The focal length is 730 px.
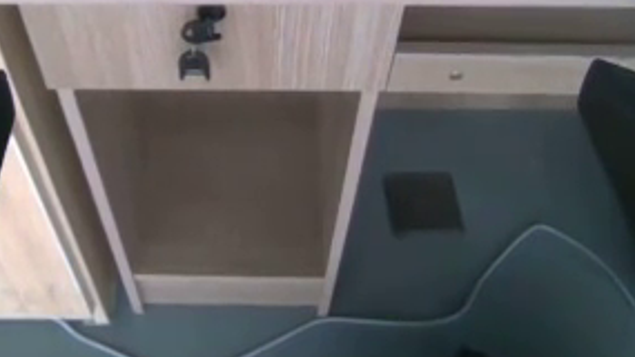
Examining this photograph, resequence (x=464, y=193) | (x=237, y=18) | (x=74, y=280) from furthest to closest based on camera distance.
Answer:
(x=464, y=193), (x=74, y=280), (x=237, y=18)

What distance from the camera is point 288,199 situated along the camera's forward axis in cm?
104.9

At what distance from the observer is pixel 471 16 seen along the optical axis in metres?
0.603

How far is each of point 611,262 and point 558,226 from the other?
8.9 centimetres

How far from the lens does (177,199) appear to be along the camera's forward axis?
40.48 inches

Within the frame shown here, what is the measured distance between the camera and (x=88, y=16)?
20.50 inches

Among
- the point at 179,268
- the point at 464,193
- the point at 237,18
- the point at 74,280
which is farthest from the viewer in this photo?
the point at 464,193

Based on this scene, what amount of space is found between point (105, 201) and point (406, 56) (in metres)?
0.377

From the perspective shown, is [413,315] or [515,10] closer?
[515,10]

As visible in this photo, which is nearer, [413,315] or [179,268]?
[179,268]

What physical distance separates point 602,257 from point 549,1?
2.440 feet

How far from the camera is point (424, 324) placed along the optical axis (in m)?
1.104

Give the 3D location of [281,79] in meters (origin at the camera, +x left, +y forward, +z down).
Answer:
(0.033, 0.611, -0.082)

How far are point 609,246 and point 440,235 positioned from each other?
0.848 feet

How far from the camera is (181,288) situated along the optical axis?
3.315ft

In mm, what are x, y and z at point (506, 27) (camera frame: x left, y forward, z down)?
(-150, 612, -122)

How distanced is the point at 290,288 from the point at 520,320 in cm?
34.6

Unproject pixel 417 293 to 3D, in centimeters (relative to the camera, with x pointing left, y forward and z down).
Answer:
(-14.0, 112.6, 16.9)

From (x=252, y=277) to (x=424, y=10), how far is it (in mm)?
504

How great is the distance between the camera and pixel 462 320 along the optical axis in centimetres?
111.2

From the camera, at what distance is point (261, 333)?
3.512 ft

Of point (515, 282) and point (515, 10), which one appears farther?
point (515, 282)

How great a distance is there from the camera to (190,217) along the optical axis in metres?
1.017
